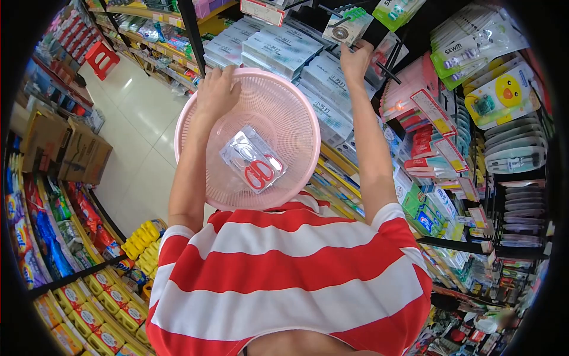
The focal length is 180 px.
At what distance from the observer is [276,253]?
22.2 centimetres

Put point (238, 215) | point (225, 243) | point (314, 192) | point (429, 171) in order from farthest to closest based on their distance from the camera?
point (314, 192)
point (429, 171)
point (238, 215)
point (225, 243)

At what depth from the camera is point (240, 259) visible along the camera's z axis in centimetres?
20.5

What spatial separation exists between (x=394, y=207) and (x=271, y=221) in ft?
0.665

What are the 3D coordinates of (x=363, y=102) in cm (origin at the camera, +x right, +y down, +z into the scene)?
(15.6, -15.1, 31.0)

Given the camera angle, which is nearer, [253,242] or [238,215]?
[253,242]

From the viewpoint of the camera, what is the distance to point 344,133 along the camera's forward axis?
50.2 centimetres

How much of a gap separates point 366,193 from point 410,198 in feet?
1.333

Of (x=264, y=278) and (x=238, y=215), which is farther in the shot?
(x=238, y=215)

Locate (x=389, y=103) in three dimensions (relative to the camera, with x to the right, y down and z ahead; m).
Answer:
(0.281, -0.199, 0.391)

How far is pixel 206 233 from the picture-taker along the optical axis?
239 millimetres

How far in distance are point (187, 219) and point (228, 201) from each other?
0.421 ft

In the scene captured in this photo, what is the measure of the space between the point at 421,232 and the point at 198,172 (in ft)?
2.821

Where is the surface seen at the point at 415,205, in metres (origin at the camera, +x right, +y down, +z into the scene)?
(0.526, 0.102, 0.581)

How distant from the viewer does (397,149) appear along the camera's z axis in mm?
531

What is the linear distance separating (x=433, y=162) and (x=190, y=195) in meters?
0.571

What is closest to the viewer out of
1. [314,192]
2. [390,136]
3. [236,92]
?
[236,92]

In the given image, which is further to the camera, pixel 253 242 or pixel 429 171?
pixel 429 171

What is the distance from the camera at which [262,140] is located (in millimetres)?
458

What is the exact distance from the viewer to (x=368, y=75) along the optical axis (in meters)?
0.528

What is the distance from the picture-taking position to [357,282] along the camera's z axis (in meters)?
0.171

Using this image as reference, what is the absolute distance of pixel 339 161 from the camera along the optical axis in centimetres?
62.9

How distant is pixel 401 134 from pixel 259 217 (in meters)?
0.621
